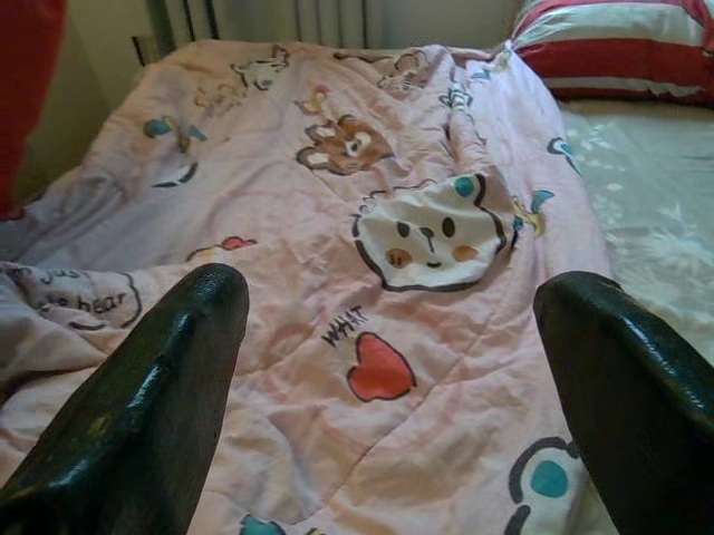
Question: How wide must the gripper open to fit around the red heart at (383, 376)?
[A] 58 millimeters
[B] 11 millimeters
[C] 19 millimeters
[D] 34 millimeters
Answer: A

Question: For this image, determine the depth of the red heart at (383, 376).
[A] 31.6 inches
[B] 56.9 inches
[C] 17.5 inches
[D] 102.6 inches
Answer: C

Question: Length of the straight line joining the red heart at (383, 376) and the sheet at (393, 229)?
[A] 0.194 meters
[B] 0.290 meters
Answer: A

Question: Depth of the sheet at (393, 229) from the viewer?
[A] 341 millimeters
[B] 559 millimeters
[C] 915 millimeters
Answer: B

